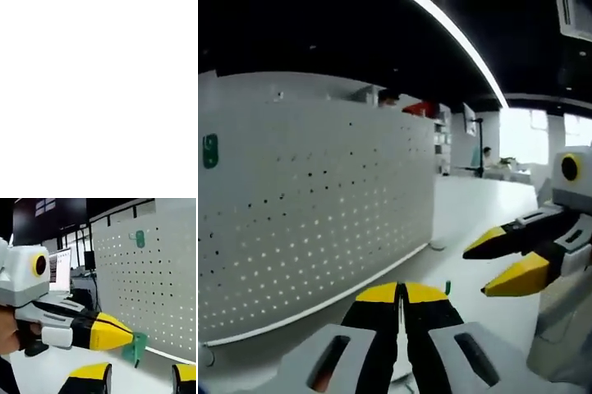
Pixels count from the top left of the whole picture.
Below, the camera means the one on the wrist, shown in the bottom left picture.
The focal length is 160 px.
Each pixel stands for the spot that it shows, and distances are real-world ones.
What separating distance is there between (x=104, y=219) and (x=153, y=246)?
185.99 inches

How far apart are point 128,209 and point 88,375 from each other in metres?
4.54

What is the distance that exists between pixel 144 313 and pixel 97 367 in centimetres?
34.1

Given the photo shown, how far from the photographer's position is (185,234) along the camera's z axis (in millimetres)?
266

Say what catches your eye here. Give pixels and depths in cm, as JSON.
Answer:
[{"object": "large wall screen", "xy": [50, 200], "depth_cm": 68.4}]

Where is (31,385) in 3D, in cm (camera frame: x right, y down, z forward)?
(-19.3, 23.4, 35.4)

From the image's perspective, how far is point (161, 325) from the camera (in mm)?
378

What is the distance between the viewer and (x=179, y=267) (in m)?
0.30

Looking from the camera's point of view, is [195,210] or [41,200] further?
[41,200]

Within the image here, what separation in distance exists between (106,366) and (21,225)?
1.00 metres

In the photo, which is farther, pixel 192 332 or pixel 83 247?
pixel 83 247

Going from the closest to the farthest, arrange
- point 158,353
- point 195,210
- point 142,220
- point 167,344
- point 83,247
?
point 195,210, point 142,220, point 167,344, point 158,353, point 83,247

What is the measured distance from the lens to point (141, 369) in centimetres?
36.1

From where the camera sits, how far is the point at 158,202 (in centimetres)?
248.0

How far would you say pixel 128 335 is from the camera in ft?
0.54

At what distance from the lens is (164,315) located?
1.189 feet

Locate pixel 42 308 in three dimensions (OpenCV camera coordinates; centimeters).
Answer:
(-7.0, 1.6, 18.9)

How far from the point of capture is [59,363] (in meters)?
0.45
